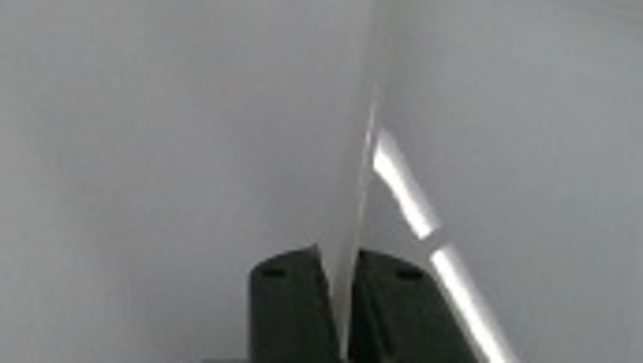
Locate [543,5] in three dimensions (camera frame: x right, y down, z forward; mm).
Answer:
(37, -29, 145)

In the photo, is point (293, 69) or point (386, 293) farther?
point (293, 69)

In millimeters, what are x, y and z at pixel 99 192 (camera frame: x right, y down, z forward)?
(-33, 2, 117)

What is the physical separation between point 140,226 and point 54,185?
1.4 cm

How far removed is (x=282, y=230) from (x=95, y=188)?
0.028m

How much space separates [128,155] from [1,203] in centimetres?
2.0

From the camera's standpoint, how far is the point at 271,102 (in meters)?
0.128

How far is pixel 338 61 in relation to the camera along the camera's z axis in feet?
0.435

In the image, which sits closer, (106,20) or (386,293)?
(386,293)

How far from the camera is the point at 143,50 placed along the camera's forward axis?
126mm

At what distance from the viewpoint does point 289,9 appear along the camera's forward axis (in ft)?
0.441

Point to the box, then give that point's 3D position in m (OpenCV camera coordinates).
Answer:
[618,147], at (0.048, -0.005, 0.138)

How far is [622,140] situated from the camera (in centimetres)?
13.9

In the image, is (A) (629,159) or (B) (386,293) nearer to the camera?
(B) (386,293)

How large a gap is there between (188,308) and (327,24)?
5.2 cm

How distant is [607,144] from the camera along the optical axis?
0.138 meters

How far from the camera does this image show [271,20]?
0.133 m

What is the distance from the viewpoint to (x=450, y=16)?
0.140 m
